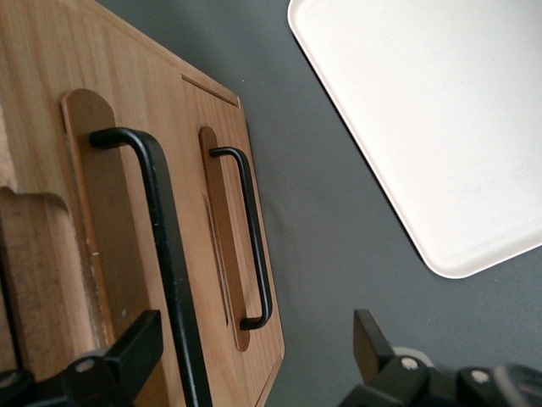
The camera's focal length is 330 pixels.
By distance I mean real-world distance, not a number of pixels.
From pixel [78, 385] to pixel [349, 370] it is 40 cm.
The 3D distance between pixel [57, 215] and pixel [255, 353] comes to 25 cm.
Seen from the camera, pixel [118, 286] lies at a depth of 16 cm.
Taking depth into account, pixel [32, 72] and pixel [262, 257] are 22 cm apart.
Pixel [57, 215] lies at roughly 14 cm from the camera.
